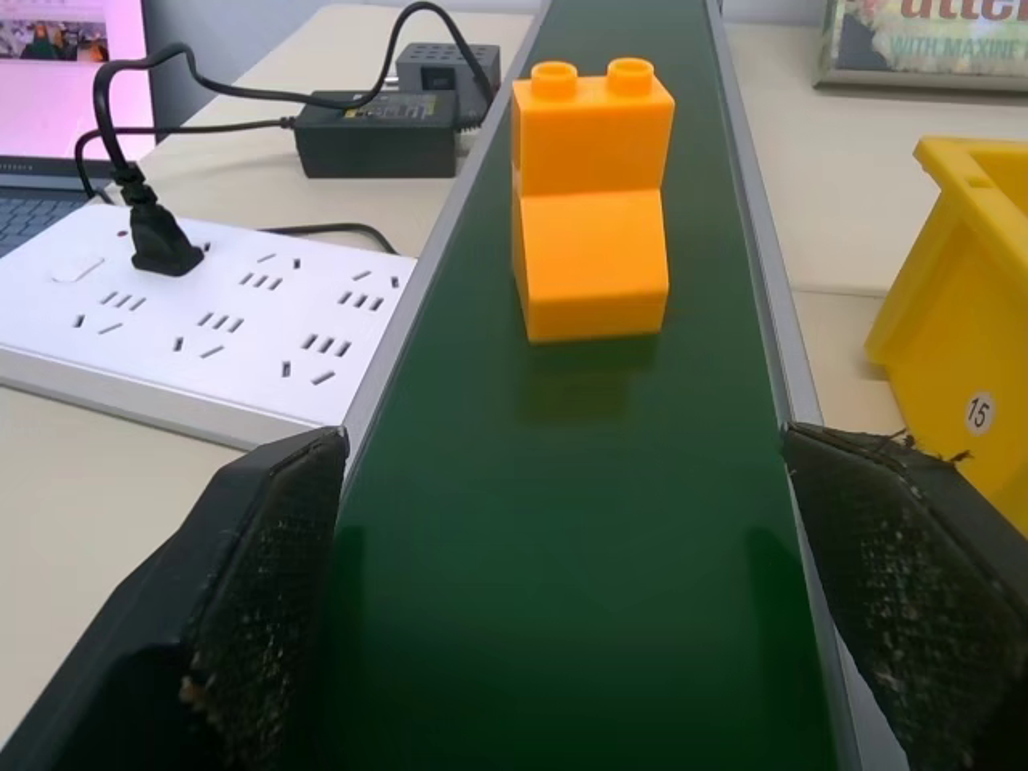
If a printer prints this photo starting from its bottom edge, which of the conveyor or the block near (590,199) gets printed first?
the conveyor
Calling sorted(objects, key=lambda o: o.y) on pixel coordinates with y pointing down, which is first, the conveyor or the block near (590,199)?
the block
